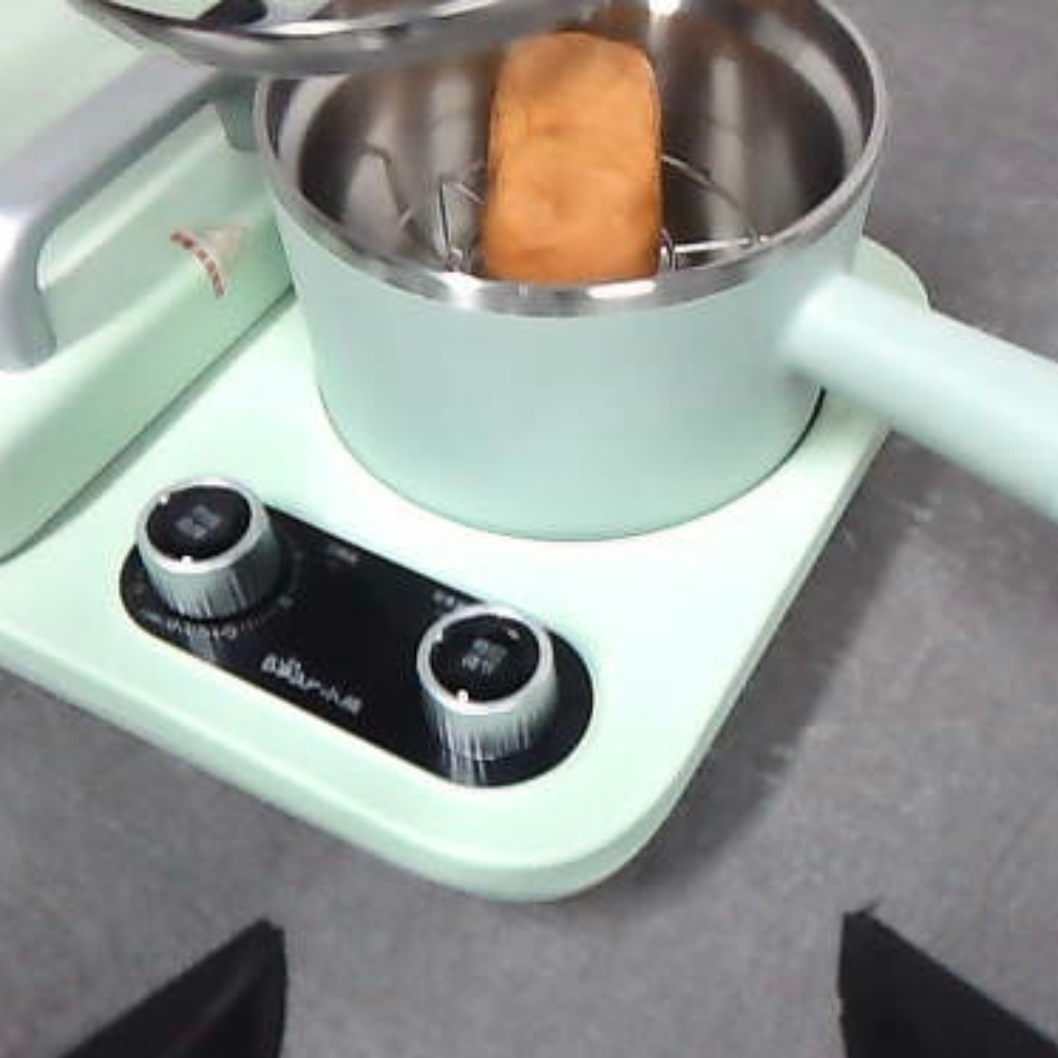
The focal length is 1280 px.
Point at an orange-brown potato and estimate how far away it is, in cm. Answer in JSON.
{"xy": [574, 117], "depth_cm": 32.2}
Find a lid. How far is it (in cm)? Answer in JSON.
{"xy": [415, 32], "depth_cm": 28.9}
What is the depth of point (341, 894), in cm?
35.3
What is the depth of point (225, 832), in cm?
36.4
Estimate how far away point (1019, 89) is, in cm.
56.8
